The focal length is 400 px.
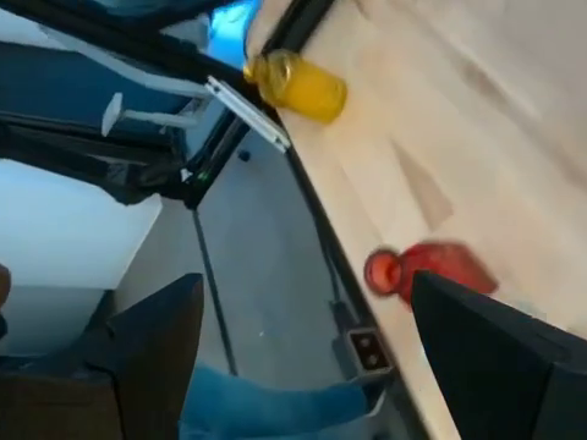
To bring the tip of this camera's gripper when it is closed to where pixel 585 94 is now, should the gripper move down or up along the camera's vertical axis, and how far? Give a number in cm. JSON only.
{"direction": "up", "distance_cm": 11.3}

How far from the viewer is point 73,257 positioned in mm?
3196

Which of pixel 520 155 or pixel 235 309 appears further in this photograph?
pixel 235 309

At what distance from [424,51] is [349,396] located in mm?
1130

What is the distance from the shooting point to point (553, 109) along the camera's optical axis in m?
0.326

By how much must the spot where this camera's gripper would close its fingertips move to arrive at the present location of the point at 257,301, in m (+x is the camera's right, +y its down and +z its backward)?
(-0.187, 0.387, -1.863)

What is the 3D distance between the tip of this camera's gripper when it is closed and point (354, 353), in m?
0.292

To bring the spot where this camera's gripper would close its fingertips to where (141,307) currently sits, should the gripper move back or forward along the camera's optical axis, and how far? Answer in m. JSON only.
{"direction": "back", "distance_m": 0.031}

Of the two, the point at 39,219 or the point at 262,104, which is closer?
the point at 262,104

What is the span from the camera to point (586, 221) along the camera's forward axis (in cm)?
29.9

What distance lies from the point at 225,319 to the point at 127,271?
1.824 m

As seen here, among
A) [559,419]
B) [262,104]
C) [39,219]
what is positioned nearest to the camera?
[559,419]

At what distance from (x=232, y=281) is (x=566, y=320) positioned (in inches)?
77.06

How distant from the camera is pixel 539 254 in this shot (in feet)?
1.045

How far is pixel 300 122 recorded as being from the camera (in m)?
0.571

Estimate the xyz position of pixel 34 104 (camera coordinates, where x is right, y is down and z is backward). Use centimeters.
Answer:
(-170.2, -75.9, -249.2)

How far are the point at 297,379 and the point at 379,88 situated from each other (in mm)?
1462

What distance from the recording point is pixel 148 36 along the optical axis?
49.2 centimetres

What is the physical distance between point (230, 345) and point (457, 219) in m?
1.911

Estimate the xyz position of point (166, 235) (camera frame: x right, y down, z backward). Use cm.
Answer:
(-97.7, 11.8, -300.0)

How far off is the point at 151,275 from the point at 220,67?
282.8 cm

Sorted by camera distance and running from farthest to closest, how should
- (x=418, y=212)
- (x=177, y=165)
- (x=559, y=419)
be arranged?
(x=177, y=165) → (x=418, y=212) → (x=559, y=419)

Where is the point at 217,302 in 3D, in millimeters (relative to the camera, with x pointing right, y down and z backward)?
(-443, 474, -2260)

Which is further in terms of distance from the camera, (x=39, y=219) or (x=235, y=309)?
(x=39, y=219)

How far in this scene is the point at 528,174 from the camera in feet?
1.092

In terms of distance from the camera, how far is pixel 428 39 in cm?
42.6

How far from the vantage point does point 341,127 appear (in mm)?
506
